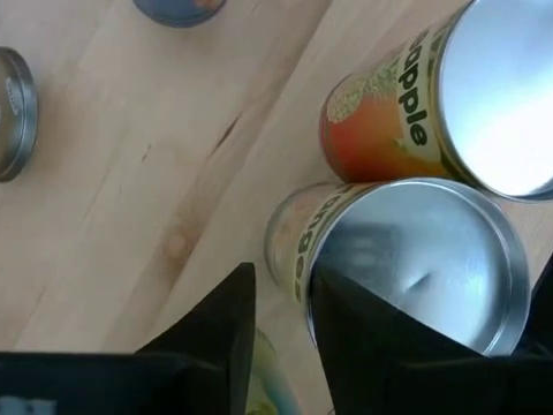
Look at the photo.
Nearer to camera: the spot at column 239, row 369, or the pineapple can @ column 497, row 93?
the spot at column 239, row 369
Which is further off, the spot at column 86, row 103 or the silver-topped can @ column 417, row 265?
the spot at column 86, row 103
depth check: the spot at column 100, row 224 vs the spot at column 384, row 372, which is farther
the spot at column 100, row 224
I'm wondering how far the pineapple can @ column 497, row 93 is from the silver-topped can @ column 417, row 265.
0.057 m
